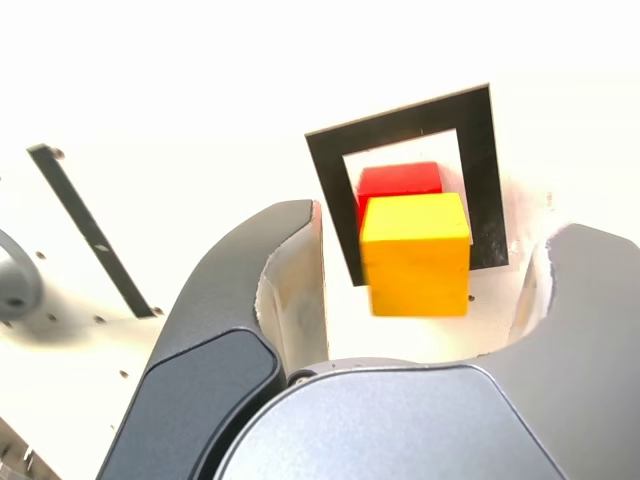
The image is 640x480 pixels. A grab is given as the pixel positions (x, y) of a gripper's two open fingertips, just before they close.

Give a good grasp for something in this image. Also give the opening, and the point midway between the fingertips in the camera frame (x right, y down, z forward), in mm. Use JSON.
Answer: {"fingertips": [[348, 243], [487, 236]], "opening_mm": 63, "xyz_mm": [46, 0, 182]}

